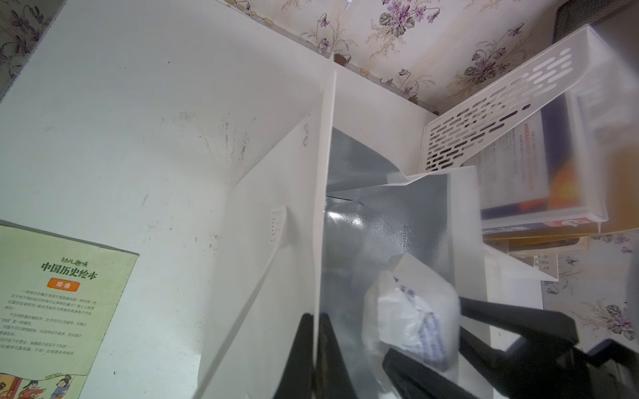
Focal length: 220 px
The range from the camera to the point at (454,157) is 43.6 centimetres.
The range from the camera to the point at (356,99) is 49.5 centimetres.
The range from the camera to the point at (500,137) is 37.1 centimetres.
